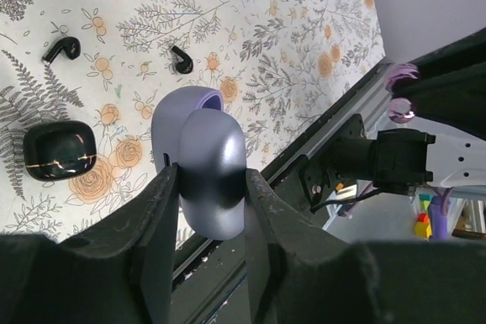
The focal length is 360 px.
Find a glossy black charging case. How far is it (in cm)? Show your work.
Pixel: (58, 142)
Opposite edges: (25, 155), (95, 145)
Span in the image = sqrt((95 - 25)^2 + (155 - 145)^2) = 71 px
Physical span: about 5.1 cm
Depth = focal length * physical span / span in the image = 360 * 5.1 / 71 = 25.9 cm
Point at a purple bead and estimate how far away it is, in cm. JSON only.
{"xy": [405, 71], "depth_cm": 17.7}
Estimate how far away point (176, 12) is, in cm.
37.1
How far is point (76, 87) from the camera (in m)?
0.300
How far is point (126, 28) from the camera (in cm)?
33.3
